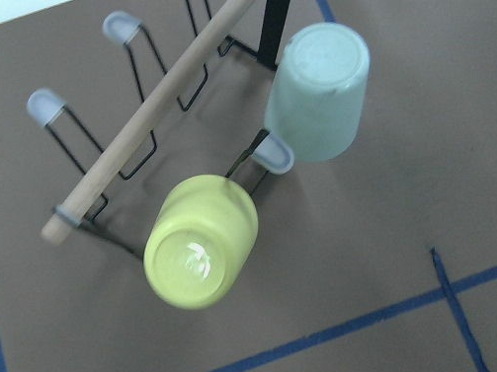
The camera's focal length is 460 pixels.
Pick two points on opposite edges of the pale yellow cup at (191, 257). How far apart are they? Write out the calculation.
True span ≈ 9.2 cm
Edge pixels: (169, 303), (230, 180)
Apparent span = √((230 − 169)² + (303 − 180)²) = 137 px
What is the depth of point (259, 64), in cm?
46.9
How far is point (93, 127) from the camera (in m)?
0.458
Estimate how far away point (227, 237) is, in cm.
27.2
